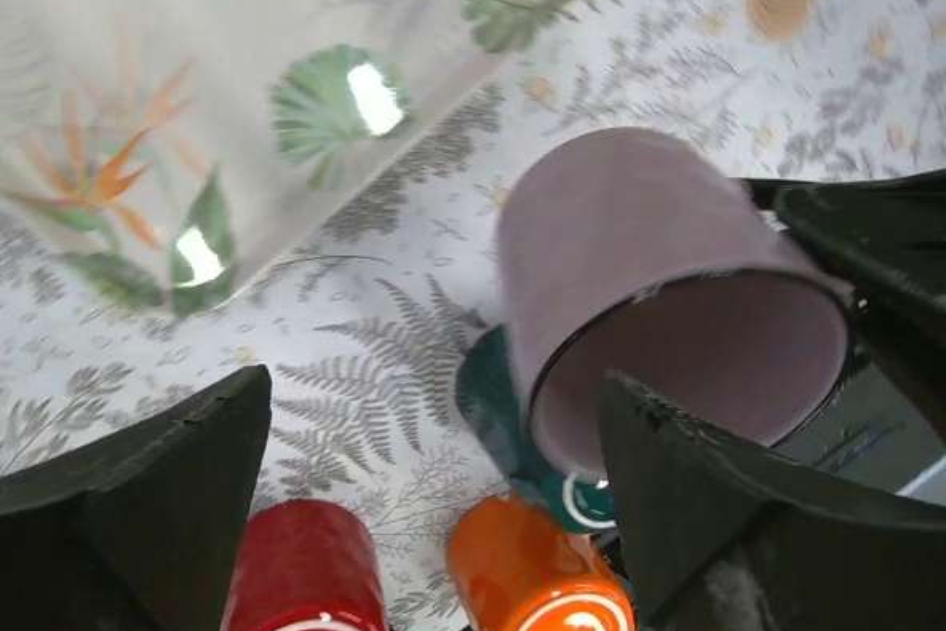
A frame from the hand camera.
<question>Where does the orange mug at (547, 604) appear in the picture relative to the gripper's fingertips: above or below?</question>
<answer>Below.</answer>
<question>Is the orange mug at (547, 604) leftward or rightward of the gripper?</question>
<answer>Right.</answer>
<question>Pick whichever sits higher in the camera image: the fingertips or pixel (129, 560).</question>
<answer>The fingertips.</answer>
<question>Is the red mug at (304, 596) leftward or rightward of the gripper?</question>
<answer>Left.</answer>
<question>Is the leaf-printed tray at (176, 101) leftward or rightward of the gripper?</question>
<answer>Left.</answer>
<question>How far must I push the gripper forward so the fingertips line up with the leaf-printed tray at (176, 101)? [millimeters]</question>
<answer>Approximately 175 mm.</answer>
